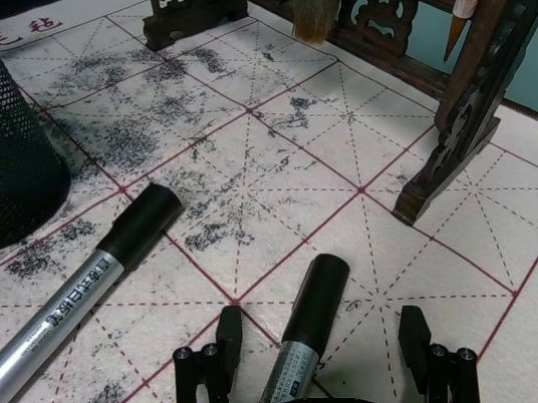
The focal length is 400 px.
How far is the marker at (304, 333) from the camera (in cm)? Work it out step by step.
Actual size ≈ 1.8 cm
Edges: (286, 327), (326, 341)
Size in pixels = √((326 - 286)² + (341 - 327)²) = 42 px
Distance from the camera = focal length × actual size / size in pixels = 400 × 1.8 / 42 = 17.1 cm
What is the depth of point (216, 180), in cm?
24.1
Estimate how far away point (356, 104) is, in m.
0.296
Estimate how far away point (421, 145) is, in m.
0.271
